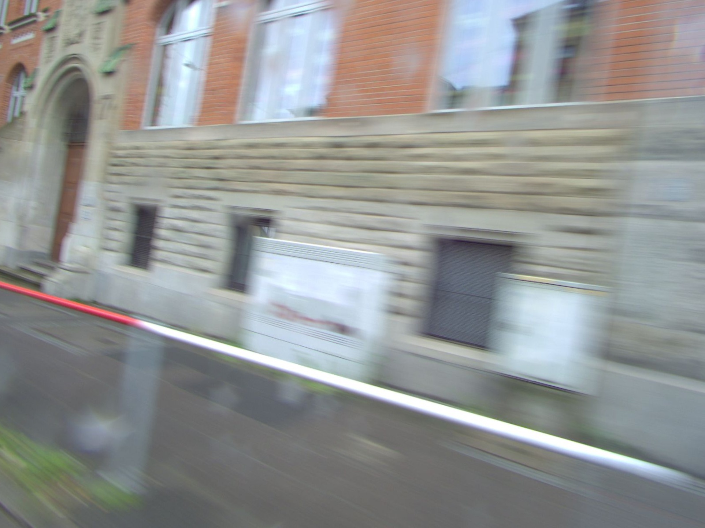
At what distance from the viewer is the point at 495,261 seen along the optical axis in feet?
16.8

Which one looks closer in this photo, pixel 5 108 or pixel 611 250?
pixel 611 250

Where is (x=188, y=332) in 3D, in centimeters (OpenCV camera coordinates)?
(-269, 110, 721)

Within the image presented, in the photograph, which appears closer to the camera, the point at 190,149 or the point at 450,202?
the point at 450,202

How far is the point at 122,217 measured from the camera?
29.6ft

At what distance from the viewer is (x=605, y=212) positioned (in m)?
4.28

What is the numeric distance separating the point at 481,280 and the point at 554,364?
1.44 m

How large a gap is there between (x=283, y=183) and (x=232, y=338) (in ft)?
8.03

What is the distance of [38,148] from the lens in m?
11.5

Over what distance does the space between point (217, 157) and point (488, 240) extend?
491 cm

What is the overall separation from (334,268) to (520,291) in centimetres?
218

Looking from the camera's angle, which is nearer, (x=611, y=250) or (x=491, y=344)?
(x=611, y=250)

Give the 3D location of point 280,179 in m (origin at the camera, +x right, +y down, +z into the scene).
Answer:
(-1.09, -1.24, 6.71)

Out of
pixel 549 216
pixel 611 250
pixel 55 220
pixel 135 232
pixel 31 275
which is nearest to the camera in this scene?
pixel 611 250

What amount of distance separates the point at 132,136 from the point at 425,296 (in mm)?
7148

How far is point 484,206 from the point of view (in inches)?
195

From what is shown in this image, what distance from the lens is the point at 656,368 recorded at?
3.85 m

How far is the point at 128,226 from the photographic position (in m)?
9.12

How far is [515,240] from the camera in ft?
15.7

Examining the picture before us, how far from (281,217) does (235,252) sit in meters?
1.33

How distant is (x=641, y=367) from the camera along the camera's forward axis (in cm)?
392

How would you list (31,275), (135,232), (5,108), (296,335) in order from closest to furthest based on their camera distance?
1. (296,335)
2. (135,232)
3. (31,275)
4. (5,108)

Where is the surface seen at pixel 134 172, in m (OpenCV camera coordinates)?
(-4.37, -1.77, 8.89)
